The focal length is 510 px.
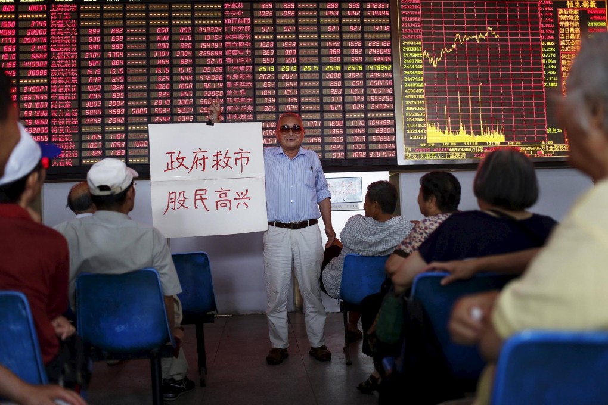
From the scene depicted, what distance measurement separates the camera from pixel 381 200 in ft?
10.1

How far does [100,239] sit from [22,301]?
0.88 metres

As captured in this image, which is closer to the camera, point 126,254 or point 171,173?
point 126,254

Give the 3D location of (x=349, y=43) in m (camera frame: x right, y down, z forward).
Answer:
(0.38, -1.36, 4.32)

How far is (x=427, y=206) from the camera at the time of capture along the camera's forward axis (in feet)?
7.99

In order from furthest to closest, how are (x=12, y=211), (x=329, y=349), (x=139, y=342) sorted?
(x=329, y=349) > (x=139, y=342) > (x=12, y=211)

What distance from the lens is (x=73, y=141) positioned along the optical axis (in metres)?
4.09

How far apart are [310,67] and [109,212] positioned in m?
2.62

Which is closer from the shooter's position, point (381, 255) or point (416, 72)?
point (381, 255)

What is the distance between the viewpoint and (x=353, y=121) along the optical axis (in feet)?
14.1

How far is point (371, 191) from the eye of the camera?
311 cm

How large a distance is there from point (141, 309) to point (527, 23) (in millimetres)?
4020

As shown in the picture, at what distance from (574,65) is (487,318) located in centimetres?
44

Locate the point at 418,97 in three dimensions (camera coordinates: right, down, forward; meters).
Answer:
(0.98, -0.89, 4.32)

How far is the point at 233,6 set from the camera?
13.9 feet

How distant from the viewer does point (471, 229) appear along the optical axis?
1.62 metres

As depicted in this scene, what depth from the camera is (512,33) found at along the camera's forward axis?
4.37 metres

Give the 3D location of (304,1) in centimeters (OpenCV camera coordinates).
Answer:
(1, -171, 430)

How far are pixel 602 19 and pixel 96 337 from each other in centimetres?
474

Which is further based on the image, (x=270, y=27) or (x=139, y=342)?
(x=270, y=27)

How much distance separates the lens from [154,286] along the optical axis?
2.00m

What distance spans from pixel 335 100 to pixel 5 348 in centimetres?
344

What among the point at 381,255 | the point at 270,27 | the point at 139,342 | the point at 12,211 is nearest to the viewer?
the point at 12,211
